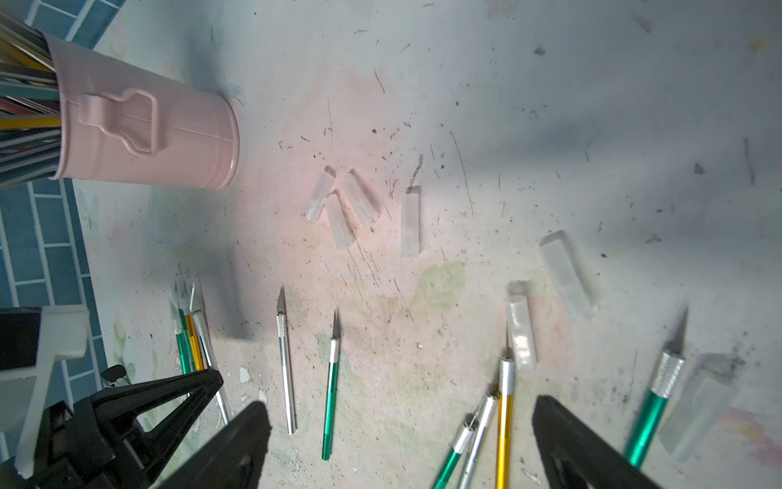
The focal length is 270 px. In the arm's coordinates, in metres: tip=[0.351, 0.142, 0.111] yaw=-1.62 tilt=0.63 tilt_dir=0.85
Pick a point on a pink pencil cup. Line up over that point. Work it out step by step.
Pink pencil cup: at (153, 131)
Where the gripper would land: (472, 324)
Gap right in the picture ≈ -0.230 m
Gap up in the picture ≈ 0.128 m
Picture right, in the arm's axes = (cos(yaw), sin(yaw)) = (cos(-1.62), sin(-1.62)) = (-0.049, -0.999)
Picture up, in the arm's axes = (-sin(yaw), cos(yaw)) = (0.999, -0.049)
Move = gap right × picture right + gap up × picture up = -0.230 × (-0.049, -0.999) + 0.128 × (0.999, -0.049) = (0.139, 0.223) m
New position = tip + move = (0.351, 0.142) + (0.139, 0.223) = (0.490, 0.365) m
Length of the move = √(0.139² + 0.223²) = 0.263 m
Already lined up (within 0.02 m)? 0.263 ≥ 0.02, so no
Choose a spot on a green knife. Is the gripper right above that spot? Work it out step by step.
Green knife: at (335, 331)
Where the gripper would land: (472, 324)
Gap right in the picture ≈ -0.116 m
Gap up in the picture ≈ -0.026 m
Picture right, in the arm's axes = (cos(yaw), sin(yaw)) = (cos(-1.62), sin(-1.62)) = (-0.049, -0.999)
Picture up, in the arm's axes = (-sin(yaw), cos(yaw)) = (0.999, -0.049)
Move = gap right × picture right + gap up × picture up = -0.116 × (-0.049, -0.999) + (-0.026) × (0.999, -0.049) = (-0.020, 0.117) m
New position = tip + move = (0.351, 0.142) + (-0.020, 0.117) = (0.331, 0.259) m
Length of the move = √((-0.020)² + 0.117²) = 0.119 m
Lined up (within 0.02 m)? 0.119 ≥ 0.02, so no
